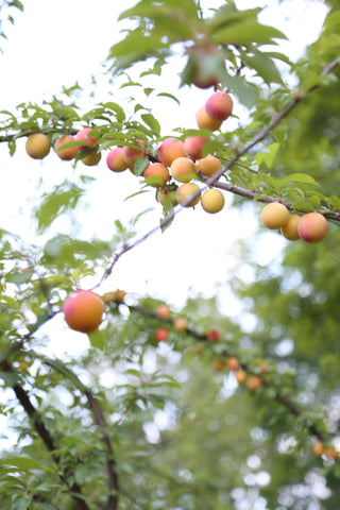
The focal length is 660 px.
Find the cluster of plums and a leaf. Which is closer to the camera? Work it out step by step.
Cluster of plums: pixel (164, 164), depth ≈ 64.9 cm
Leaf: pixel (248, 34), depth ≈ 42.9 cm
Depths: 42.9 < 64.9
Closer: leaf
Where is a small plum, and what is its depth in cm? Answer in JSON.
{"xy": [83, 310], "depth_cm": 52.6}
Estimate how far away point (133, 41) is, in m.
0.450
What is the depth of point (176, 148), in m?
0.634
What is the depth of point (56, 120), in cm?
72.3
